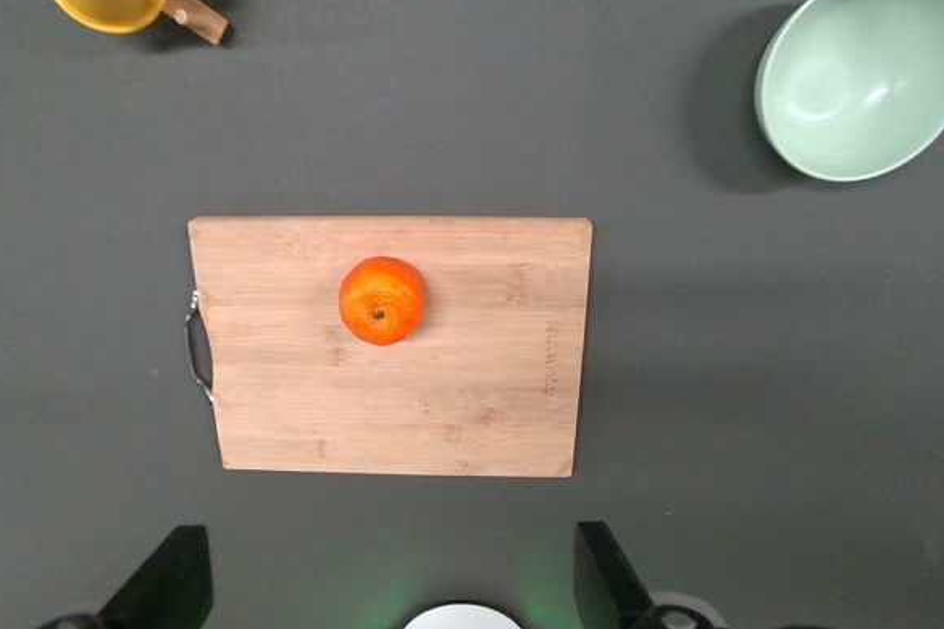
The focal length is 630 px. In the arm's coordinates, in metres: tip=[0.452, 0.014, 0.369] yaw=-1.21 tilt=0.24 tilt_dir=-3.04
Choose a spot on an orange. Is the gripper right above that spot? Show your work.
Orange: at (384, 289)
Going straight down, the gripper lands at: (448, 260)
Gap right in the image ≈ -0.045 m
Gap up in the image ≈ -0.010 m
Image right, in the arm's axes = (cos(yaw), sin(yaw)) = (cos(-1.21), sin(-1.21)) = (0.353, -0.936)
Image up, in the arm's axes = (-sin(yaw), cos(yaw)) = (0.936, 0.353)
Move = gap right × image right + gap up × image up = -0.045 × (0.353, -0.936) + (-0.010) × (0.936, 0.353) = (-0.025, 0.039) m
Target = tip + move = (0.452, 0.014) + (-0.025, 0.039) = (0.427, 0.053) m
Length of the move = √((-0.025)² + 0.039²) = 0.046 m
Lined up (within 0.02 m)? 0.046 ≥ 0.02, so no
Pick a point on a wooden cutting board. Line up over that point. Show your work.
Wooden cutting board: at (473, 394)
Going straight down, the gripper lands at: (448, 260)
Gap right in the image ≈ 0.021 m
Gap up in the image ≈ -0.121 m
Image right, in the arm's axes = (cos(yaw), sin(yaw)) = (cos(-1.21), sin(-1.21)) = (0.353, -0.936)
Image up, in the arm's axes = (-sin(yaw), cos(yaw)) = (0.936, 0.353)
Move = gap right × image right + gap up × image up = 0.021 × (0.353, -0.936) + (-0.121) × (0.936, 0.353) = (-0.106, -0.062) m
Target = tip + move = (0.452, 0.014) + (-0.106, -0.062) = (0.346, -0.048) m
Length of the move = √((-0.106)² + (-0.062)²) = 0.123 m
Lined up to begin with (within 0.02 m)? 0.123 ≥ 0.02, so no
